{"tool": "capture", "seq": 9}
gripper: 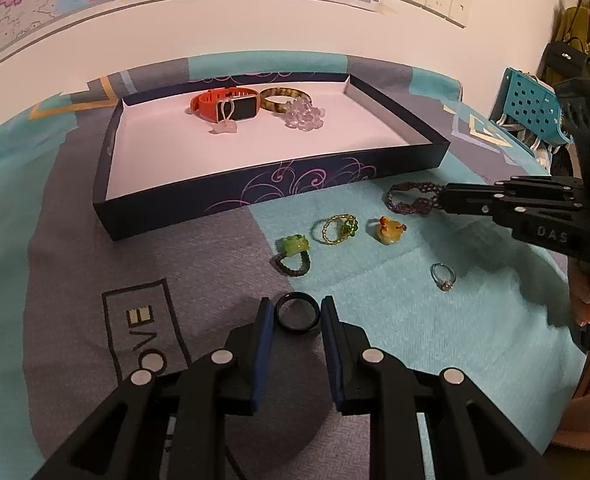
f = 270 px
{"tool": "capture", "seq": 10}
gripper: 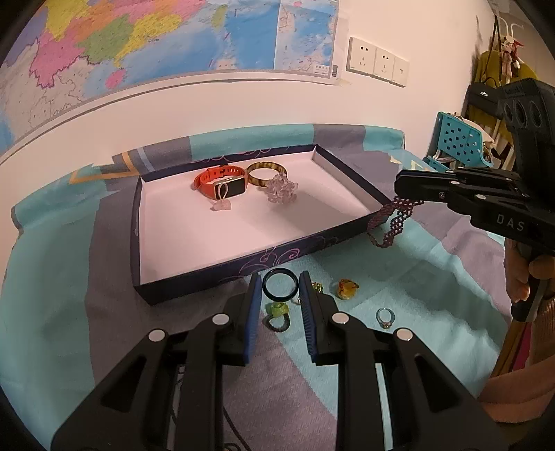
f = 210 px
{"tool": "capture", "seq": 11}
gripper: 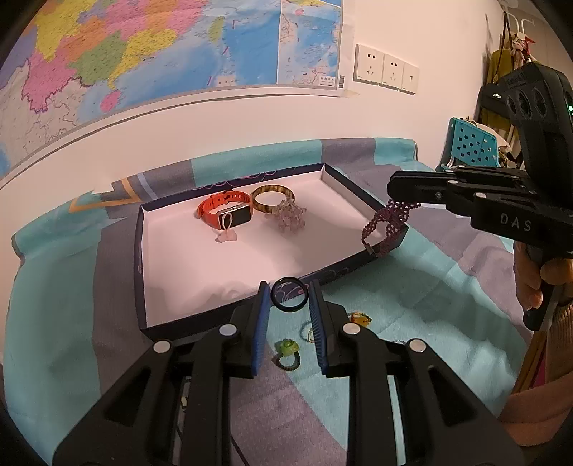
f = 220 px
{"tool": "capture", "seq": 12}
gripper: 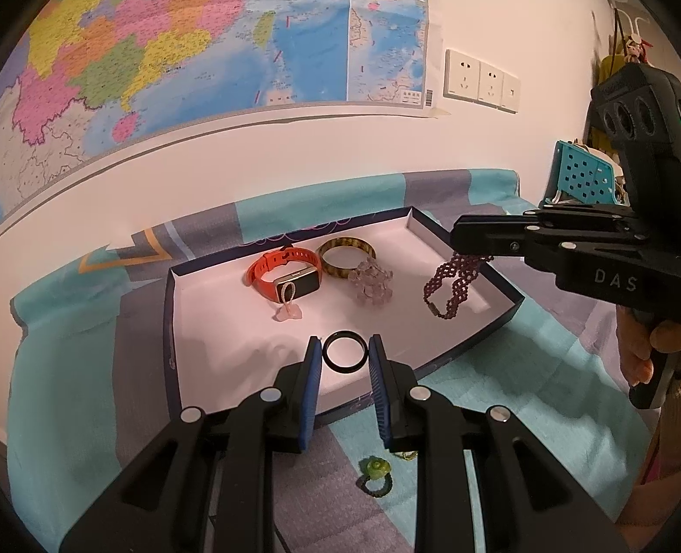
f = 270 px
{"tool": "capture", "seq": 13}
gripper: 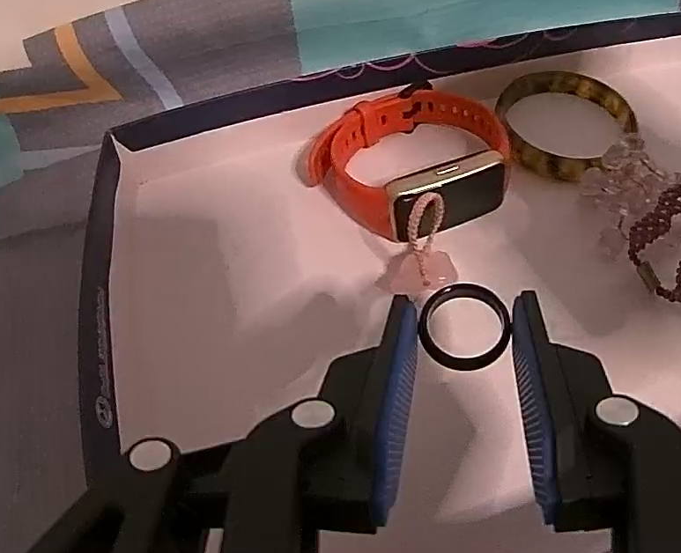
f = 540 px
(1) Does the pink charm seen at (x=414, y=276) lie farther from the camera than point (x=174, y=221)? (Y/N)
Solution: N.
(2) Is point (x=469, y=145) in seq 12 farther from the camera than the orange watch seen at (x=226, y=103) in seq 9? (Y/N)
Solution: Y.
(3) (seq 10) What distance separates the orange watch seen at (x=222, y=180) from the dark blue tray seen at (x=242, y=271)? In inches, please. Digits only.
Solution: 5.0
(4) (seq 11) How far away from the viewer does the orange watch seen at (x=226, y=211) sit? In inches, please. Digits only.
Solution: 9.9
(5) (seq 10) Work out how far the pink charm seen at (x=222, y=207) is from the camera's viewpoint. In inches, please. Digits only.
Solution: 9.9
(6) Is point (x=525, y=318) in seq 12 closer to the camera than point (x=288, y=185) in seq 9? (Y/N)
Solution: N.
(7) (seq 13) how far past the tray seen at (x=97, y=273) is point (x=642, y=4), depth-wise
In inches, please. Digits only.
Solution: 3.9
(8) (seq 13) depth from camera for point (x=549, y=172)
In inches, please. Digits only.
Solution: 7.6
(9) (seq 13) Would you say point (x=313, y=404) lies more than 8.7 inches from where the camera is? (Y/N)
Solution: N.
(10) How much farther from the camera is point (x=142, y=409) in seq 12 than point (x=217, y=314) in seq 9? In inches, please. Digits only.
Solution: 0.8
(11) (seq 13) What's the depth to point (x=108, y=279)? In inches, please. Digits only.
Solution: 6.9
